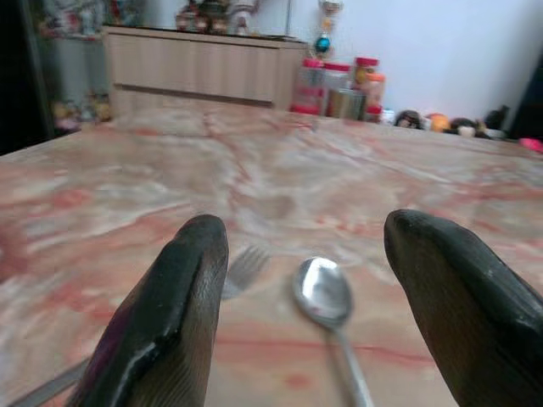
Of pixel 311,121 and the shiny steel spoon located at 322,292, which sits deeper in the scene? pixel 311,121
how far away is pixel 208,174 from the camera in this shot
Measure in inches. 17.8 in
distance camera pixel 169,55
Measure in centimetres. 102.9 cm
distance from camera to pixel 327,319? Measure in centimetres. 22.4 cm
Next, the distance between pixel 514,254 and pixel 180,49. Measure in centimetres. 98.4 cm
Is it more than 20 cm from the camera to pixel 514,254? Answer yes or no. yes
